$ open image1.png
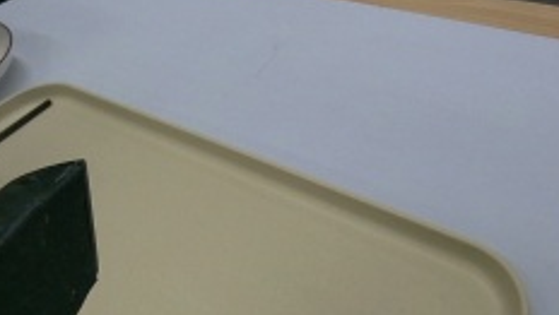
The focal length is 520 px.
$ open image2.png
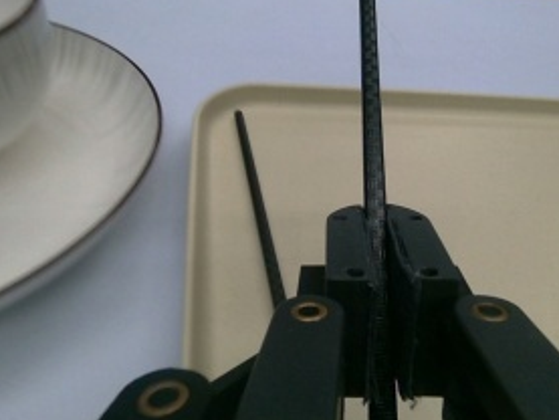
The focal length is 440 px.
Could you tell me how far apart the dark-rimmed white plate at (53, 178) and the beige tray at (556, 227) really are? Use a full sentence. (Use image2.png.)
The segment joining the dark-rimmed white plate at (53, 178) and the beige tray at (556, 227) has a length of 23.2 cm.
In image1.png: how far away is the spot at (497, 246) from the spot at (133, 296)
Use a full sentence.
Measured point to point, the spot at (133, 296) and the spot at (497, 246) are 17.7 cm apart.
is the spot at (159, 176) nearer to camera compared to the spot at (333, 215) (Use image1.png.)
No.
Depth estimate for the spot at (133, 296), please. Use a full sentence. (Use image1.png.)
The distance from the camera to the spot at (133, 296) is 25.4 cm.
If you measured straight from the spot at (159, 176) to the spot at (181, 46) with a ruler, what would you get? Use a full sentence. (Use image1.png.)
The vector from the spot at (159, 176) to the spot at (181, 46) has a length of 16.5 cm.
